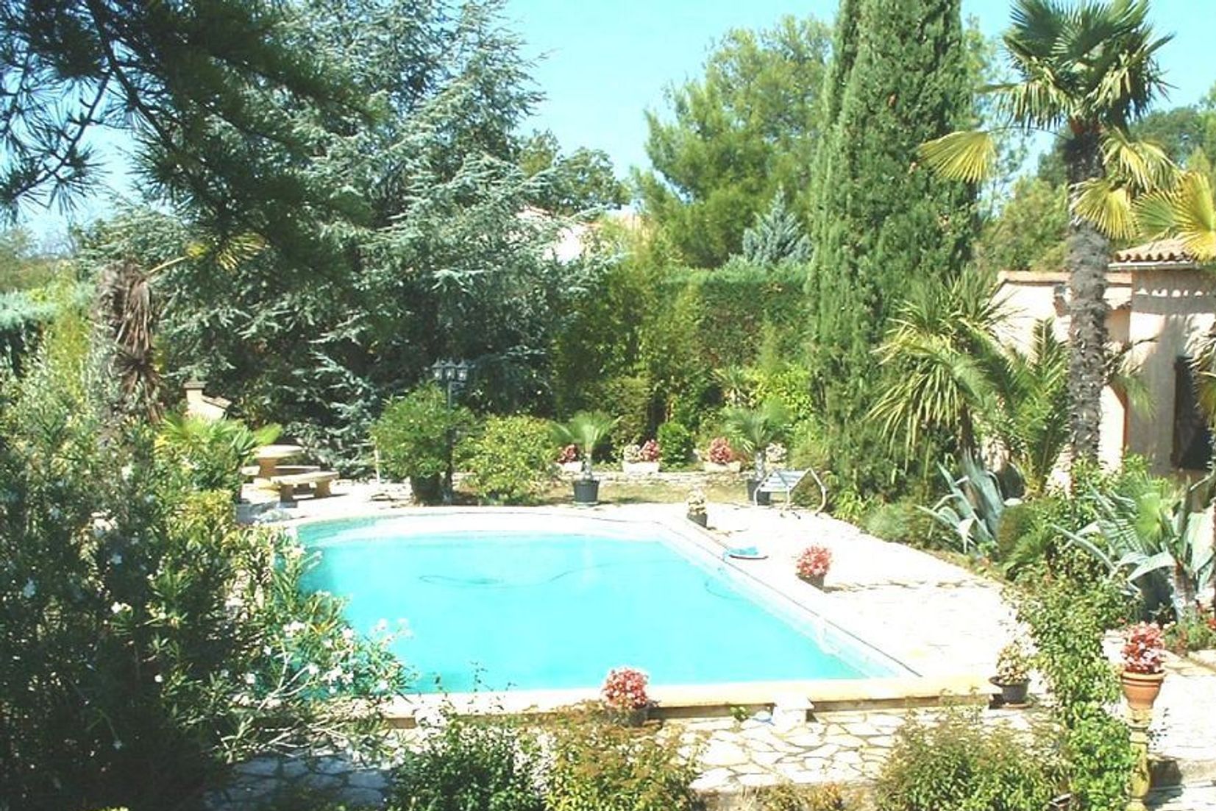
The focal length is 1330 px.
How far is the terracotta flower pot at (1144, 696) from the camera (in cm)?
725.8
